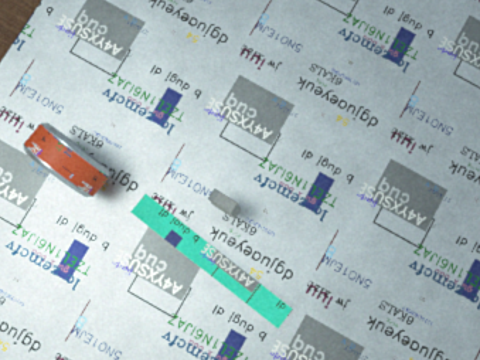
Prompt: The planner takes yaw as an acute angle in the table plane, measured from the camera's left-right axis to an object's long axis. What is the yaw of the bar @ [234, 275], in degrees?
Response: 38°

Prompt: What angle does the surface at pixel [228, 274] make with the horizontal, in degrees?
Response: 0°

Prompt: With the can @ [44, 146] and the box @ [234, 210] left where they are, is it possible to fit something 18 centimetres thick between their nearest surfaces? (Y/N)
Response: N

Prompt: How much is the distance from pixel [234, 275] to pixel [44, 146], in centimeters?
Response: 23 centimetres

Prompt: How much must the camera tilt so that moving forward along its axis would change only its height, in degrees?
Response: 9°

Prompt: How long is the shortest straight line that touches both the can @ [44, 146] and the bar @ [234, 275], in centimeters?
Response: 4 centimetres

